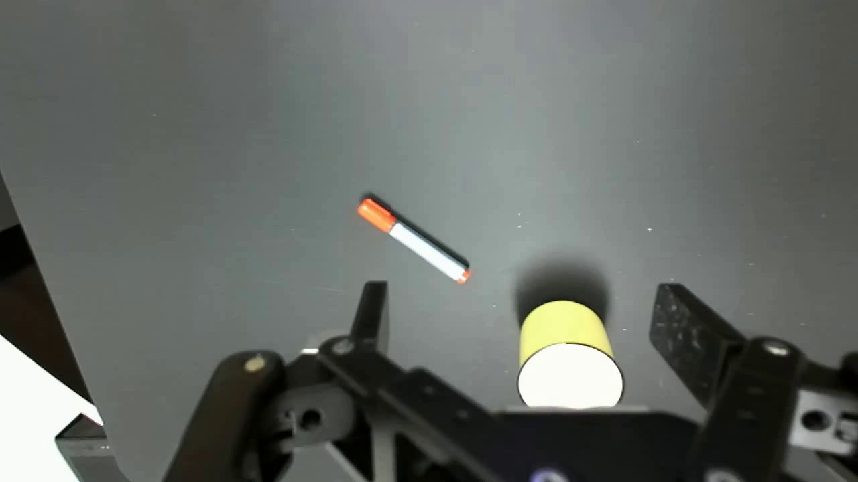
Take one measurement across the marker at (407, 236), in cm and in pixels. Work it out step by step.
Actual size ≈ 13.3 cm
Edge pixels: (360, 203), (467, 279)
Size in the image = √((467 − 360)² + (279 − 203)²) = 131 px
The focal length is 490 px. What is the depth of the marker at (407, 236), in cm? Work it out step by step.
Depth = focal length × actual size ÷ size in the image = 490 × 13.3 ÷ 131 = 49.7 cm
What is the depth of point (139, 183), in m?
0.529
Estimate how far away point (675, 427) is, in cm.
9.2
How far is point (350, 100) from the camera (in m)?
0.457
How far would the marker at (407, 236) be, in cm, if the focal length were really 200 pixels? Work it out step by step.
Depth = focal length × actual size ÷ size in the image = 200 × 13.3 ÷ 131 = 20.3 cm
